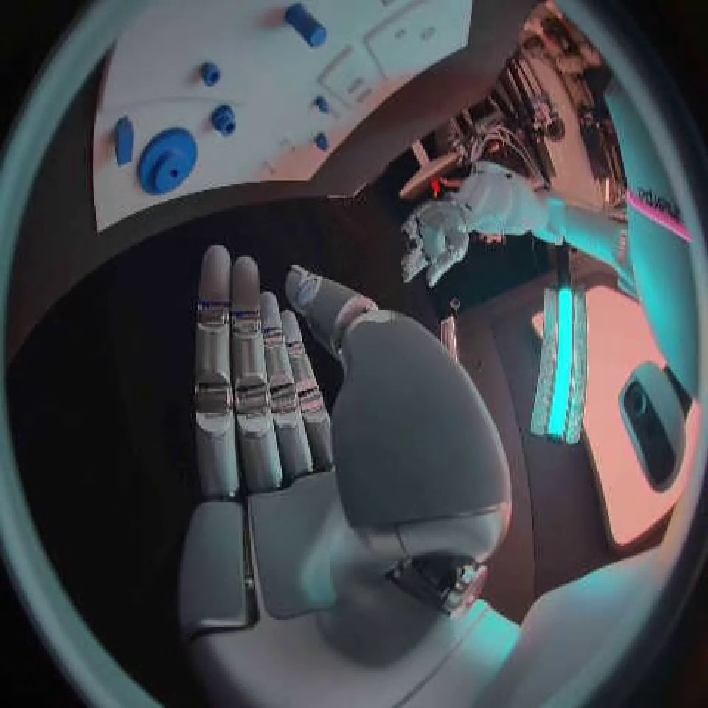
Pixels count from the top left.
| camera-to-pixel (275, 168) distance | 0.263 m |
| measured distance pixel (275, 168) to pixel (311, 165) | 0.104 m |
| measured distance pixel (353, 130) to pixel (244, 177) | 0.225 m |
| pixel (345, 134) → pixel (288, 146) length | 0.136 m |
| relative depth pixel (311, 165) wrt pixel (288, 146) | 0.099 m |
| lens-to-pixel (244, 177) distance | 0.227 m |
